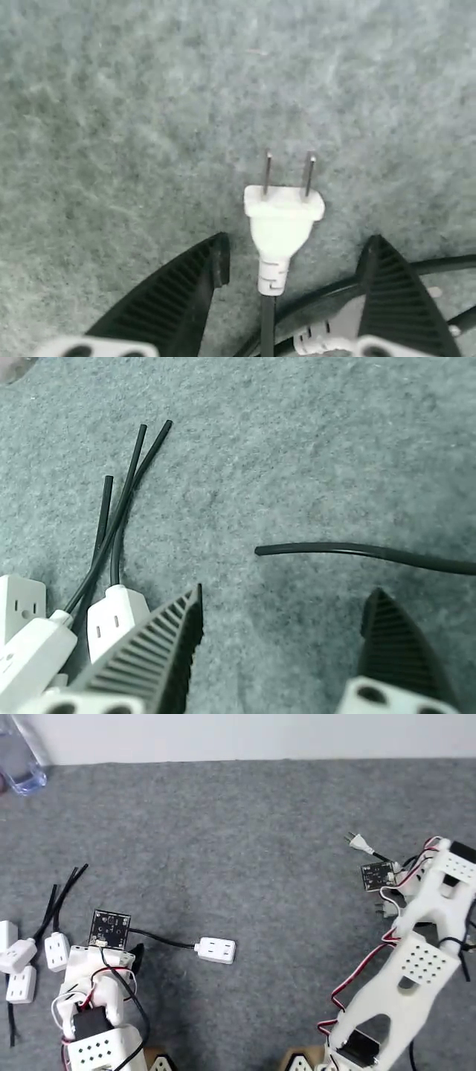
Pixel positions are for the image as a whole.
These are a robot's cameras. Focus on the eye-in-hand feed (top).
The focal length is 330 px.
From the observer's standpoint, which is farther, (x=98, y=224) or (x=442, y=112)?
(x=98, y=224)

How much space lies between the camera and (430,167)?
112 mm

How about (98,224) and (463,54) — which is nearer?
(463,54)

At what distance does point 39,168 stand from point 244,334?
103 millimetres

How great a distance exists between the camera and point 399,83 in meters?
0.102

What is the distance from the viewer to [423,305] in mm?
86

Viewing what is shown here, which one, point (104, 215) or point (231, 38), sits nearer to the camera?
point (231, 38)

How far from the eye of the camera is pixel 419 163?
0.367 ft

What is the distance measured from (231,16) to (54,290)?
0.418ft

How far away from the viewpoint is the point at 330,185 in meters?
0.117

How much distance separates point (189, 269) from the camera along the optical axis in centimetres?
10.4

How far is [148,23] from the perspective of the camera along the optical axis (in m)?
0.098

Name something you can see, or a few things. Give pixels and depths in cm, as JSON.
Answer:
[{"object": "white two-prong plug", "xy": [282, 216], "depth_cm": 11.3}]

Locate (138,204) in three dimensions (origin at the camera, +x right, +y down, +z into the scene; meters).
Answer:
(-0.039, 0.009, 0.123)

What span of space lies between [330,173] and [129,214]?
0.243 ft

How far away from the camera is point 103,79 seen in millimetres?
106

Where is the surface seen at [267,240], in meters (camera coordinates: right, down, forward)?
(0.008, 0.021, 0.117)

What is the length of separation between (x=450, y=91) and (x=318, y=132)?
0.134 feet
